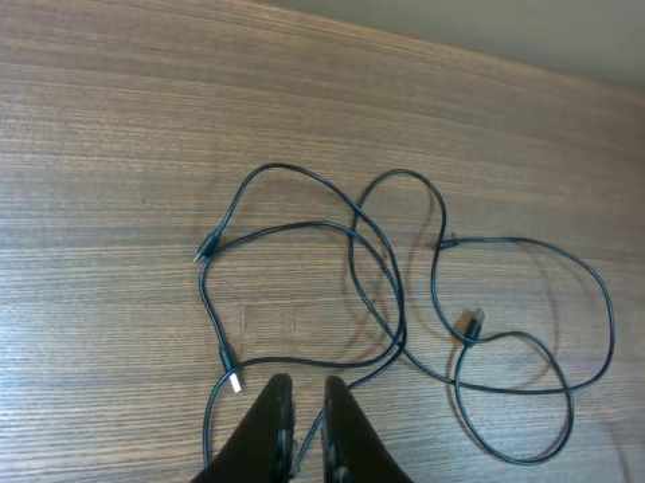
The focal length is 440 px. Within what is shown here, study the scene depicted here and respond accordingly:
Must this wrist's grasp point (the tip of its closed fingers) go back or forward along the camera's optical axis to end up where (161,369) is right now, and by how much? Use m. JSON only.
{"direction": "forward", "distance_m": 0.185}

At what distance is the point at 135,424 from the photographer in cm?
26.6

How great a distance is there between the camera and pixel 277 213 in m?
0.342

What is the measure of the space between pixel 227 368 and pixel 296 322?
2.34 inches

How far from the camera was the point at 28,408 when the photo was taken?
24.9cm

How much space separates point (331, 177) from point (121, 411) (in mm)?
231

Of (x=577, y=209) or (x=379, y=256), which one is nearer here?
(x=379, y=256)

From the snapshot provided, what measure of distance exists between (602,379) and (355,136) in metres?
0.318

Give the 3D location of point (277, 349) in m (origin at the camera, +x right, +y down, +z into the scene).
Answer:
(-0.032, 0.077, 0.310)

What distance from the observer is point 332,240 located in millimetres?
351

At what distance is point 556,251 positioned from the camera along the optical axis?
0.429 m

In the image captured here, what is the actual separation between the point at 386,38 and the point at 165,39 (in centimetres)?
21.6

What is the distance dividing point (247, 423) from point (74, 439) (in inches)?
9.58

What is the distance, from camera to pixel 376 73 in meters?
0.423

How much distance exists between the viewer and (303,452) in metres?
0.292

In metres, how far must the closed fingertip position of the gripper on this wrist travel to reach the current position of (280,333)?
0.223

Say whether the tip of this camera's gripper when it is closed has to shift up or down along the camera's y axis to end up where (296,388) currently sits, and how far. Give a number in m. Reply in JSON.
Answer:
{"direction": "down", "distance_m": 0.070}

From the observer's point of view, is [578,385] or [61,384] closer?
[61,384]

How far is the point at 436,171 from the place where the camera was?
410 mm

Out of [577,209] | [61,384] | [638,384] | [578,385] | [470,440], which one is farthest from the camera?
[577,209]

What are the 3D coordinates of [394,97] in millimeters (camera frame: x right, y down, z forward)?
(69, -139, 420)

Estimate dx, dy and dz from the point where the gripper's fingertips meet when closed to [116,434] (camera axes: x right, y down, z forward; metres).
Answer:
(-0.123, 0.084, 0.165)

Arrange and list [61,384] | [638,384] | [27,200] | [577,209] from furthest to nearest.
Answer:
[577,209], [638,384], [27,200], [61,384]

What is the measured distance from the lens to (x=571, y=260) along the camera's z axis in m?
0.434

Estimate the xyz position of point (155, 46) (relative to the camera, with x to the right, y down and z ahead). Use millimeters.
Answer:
(-136, -159, 350)

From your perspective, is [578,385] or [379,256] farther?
[578,385]
